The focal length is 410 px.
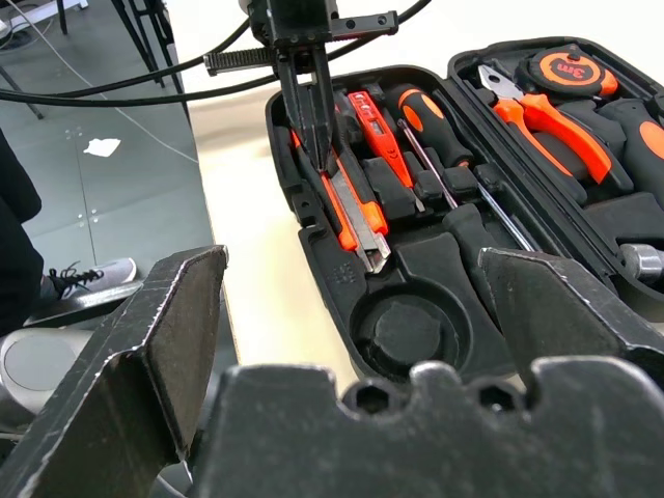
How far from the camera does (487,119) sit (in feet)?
0.922

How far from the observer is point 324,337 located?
220 millimetres

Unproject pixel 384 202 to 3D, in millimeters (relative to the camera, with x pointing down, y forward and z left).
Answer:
(-27, 248, -34)

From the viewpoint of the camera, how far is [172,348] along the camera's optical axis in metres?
0.066

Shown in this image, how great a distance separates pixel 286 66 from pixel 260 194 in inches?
3.27

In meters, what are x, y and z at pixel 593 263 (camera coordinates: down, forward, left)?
(0.008, 0.214, -0.139)

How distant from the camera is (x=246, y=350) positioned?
0.711 ft

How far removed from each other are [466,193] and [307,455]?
0.765 ft

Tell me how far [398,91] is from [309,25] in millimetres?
111

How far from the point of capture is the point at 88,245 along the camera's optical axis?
3.826 feet

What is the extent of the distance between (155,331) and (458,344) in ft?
0.557

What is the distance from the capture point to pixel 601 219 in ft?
0.764

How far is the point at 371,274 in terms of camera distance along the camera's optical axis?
0.732 ft

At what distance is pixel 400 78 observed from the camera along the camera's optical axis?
32.0 cm

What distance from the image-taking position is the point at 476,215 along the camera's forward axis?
9.40 inches

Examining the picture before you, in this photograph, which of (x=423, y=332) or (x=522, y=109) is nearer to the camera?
(x=423, y=332)

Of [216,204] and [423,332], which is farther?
[216,204]

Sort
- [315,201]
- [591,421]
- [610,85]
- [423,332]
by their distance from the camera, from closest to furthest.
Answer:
[591,421] < [423,332] < [315,201] < [610,85]

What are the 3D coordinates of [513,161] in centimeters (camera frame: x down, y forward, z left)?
(-5.5, 26.0, -11.7)

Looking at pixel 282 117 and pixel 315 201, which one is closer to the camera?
pixel 315 201

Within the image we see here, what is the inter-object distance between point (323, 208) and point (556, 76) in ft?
0.687

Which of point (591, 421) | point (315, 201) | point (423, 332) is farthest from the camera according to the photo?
point (315, 201)

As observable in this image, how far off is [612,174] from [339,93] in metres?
0.189
